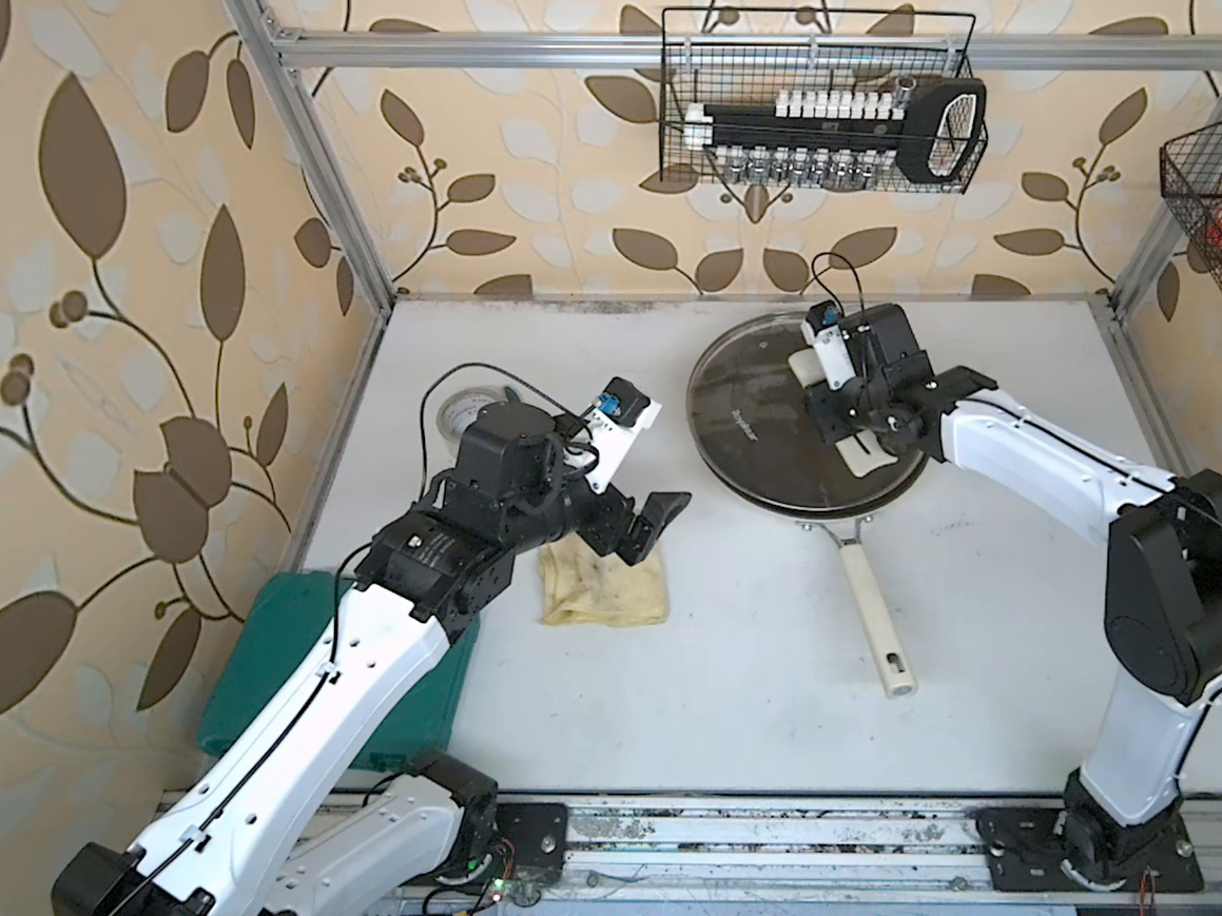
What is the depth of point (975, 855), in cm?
75.8
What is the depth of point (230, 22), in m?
0.89
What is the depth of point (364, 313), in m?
1.24
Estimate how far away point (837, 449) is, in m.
0.88
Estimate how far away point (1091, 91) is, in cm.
99.1
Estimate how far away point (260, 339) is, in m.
0.93
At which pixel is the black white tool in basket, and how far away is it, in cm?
(809, 133), 84.7 cm
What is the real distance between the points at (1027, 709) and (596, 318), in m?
0.78
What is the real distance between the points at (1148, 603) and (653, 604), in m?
0.54
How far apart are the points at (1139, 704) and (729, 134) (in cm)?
65.3
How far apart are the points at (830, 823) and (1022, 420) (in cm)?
46.1
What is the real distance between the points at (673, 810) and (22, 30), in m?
0.89
